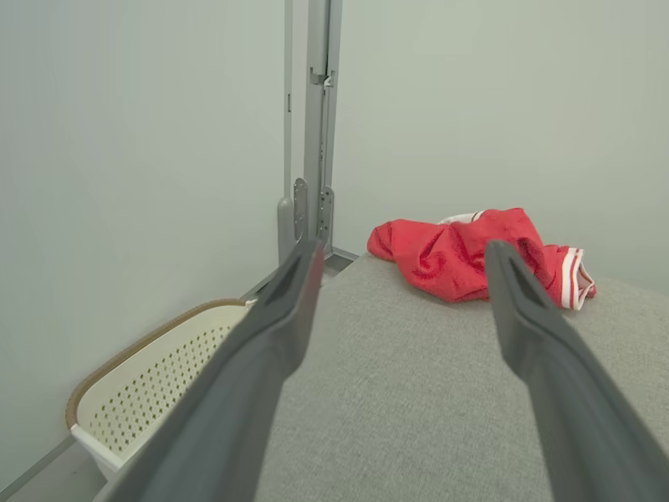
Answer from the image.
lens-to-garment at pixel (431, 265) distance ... 39.8 cm.
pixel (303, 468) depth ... 26.4 cm.
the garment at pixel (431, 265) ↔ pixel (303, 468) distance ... 21.4 cm.
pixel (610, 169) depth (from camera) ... 64.4 cm.
